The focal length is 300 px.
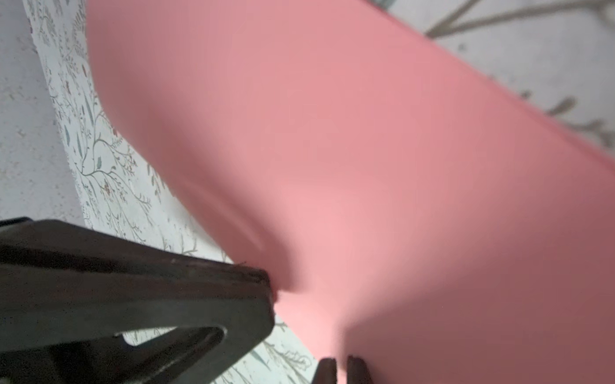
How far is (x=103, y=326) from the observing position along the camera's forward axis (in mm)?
78

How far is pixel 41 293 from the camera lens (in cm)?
7.5

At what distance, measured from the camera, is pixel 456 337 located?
64mm

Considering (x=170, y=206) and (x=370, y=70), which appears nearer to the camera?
(x=370, y=70)

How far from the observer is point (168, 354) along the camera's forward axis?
10.5 cm

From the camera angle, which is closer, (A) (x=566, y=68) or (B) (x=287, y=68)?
(A) (x=566, y=68)

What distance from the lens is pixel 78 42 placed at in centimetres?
25.7

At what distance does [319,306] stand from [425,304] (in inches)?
1.60

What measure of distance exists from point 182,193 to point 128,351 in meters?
0.073

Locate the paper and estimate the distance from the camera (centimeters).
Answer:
(426, 179), 6.2 centimeters

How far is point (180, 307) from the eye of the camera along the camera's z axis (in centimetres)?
8.4

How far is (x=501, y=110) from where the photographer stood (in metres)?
0.050

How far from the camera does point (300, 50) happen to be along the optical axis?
0.077m

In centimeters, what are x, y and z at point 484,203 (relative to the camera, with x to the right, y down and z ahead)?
(3.5, 0.2, 5.4)

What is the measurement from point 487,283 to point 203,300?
0.239 ft

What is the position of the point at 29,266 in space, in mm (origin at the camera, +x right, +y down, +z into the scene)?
(-77, 20, 92)

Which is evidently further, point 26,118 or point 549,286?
point 26,118

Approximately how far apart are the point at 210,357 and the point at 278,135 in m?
0.065
